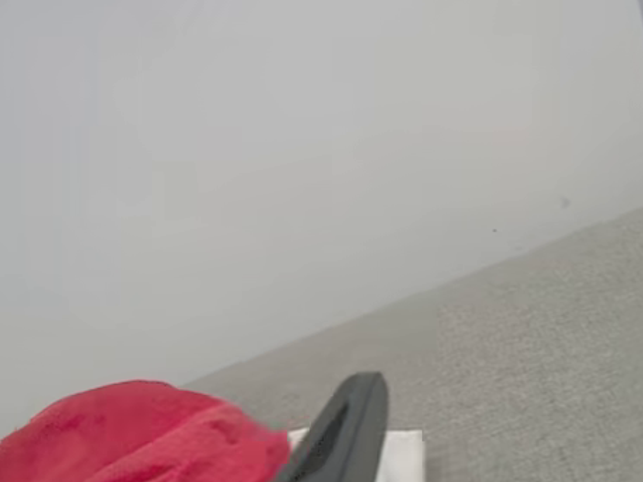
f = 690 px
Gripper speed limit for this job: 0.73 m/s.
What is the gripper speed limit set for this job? The gripper speed limit is 0.73 m/s.
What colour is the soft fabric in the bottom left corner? The fabric is bright red.
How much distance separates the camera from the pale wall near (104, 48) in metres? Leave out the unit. 0.526
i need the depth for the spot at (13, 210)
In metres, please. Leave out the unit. 0.565
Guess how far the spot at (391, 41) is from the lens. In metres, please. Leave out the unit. 0.516
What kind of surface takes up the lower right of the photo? A plain, speckled grey surface
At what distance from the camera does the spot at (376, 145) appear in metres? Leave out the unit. 0.540
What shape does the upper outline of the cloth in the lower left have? Rounded, like a mound
